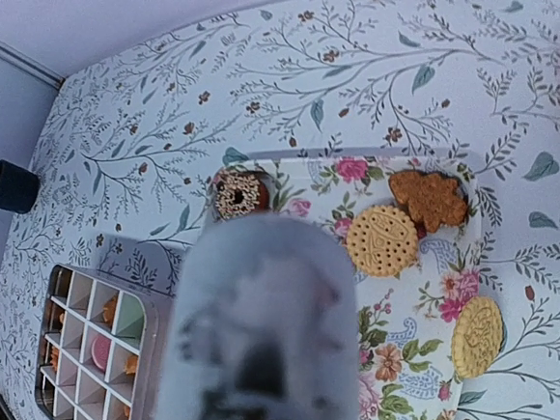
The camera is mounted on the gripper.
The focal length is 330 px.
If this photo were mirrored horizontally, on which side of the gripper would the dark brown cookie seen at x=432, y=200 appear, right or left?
left
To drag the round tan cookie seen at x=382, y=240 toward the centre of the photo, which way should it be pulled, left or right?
left
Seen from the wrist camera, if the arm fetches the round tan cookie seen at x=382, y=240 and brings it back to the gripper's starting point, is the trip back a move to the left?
yes
